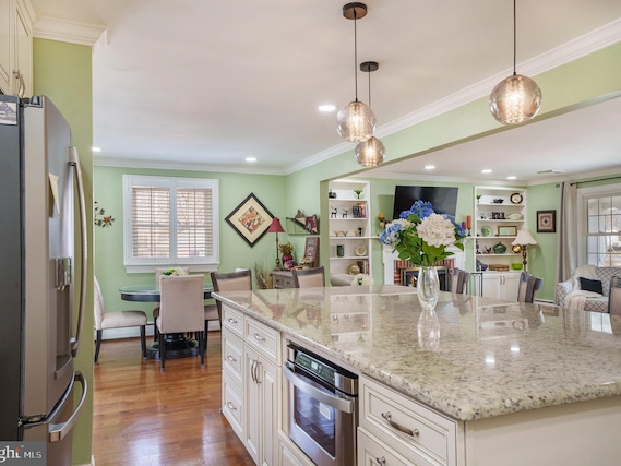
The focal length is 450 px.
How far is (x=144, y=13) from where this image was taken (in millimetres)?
2352

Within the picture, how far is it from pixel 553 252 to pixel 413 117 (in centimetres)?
587

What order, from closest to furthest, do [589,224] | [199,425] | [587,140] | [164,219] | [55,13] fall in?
[55,13] < [199,425] < [587,140] < [164,219] < [589,224]

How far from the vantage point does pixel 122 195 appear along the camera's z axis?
6337 millimetres

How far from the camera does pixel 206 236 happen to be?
6.74 metres

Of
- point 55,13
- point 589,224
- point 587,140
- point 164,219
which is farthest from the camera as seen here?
point 589,224

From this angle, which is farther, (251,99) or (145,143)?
(145,143)

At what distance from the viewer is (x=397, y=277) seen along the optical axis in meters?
7.70

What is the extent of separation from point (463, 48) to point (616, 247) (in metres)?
6.48

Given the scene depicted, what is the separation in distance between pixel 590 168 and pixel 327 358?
742 centimetres

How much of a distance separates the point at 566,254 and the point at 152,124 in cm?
729

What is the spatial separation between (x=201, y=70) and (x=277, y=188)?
13.6ft

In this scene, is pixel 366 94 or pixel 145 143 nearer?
pixel 366 94

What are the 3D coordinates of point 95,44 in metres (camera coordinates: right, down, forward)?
(-1.21, -1.06, 2.56)

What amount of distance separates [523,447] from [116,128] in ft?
14.9

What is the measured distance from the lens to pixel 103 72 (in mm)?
3122

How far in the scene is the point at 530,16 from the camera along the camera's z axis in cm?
236

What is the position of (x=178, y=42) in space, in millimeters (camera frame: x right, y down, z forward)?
(-771, -1117, 2659)

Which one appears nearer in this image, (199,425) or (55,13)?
(55,13)

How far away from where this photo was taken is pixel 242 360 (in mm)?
2765

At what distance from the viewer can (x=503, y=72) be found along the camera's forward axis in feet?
10.2

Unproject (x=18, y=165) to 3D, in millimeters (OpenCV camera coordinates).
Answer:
(-992, -230, 1555)

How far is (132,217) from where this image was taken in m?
6.35
